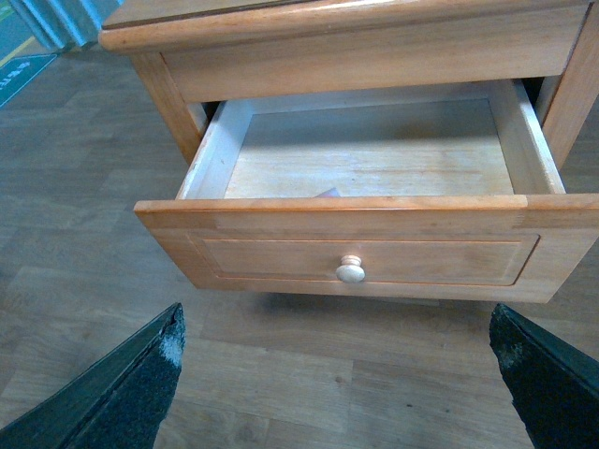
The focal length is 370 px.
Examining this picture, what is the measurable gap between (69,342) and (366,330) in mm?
584

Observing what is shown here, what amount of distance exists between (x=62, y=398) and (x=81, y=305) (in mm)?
846

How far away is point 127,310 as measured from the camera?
0.756 metres

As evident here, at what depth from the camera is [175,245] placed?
1.177 ft

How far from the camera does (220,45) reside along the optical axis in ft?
1.135

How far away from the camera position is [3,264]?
0.905m

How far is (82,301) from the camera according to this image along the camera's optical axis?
2.599 ft

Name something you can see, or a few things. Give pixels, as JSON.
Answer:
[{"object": "pink marker", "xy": [328, 194]}]

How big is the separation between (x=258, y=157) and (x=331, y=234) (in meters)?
0.228

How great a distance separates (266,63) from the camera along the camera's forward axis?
1.170ft

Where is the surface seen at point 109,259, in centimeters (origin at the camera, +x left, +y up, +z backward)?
(43.6, -7.0, -84.9)

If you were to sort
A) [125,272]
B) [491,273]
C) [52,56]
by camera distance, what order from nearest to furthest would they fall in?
[491,273]
[125,272]
[52,56]

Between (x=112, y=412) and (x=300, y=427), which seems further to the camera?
(x=300, y=427)

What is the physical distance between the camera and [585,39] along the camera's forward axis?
301 millimetres

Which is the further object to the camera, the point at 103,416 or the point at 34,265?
the point at 34,265

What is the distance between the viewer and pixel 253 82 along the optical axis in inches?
14.82

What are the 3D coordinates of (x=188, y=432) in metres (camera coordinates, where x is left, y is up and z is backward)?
(0.177, -0.324, -0.588)

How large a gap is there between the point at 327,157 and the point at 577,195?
0.278 metres
